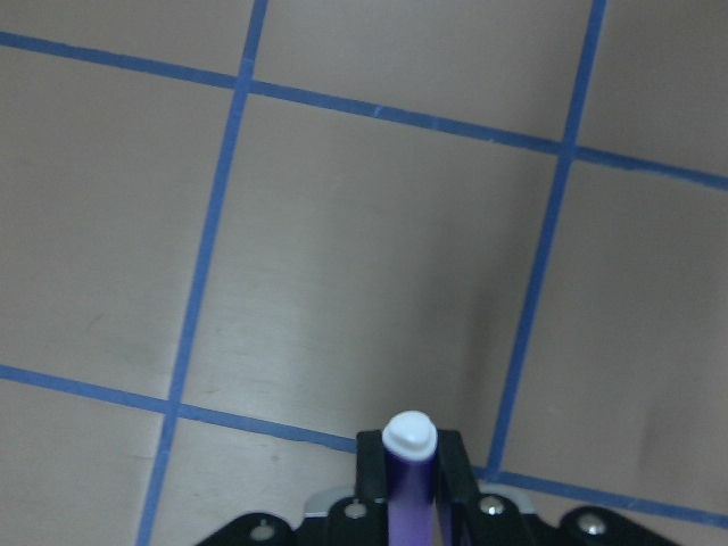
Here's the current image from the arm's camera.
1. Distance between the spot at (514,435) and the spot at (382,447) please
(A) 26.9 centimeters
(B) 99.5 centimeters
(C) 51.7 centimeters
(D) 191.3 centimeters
(A) 26.9 centimeters
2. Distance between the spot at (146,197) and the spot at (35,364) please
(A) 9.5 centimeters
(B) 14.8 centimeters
(B) 14.8 centimeters
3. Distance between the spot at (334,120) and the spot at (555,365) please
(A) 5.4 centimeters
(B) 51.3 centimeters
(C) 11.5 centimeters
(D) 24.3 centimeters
(D) 24.3 centimeters
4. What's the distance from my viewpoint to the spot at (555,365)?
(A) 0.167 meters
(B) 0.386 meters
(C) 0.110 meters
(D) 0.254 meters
(B) 0.386 meters
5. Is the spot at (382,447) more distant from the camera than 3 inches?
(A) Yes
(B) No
(A) Yes
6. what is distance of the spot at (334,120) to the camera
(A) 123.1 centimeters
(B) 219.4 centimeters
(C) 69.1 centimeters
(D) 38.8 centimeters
(D) 38.8 centimeters
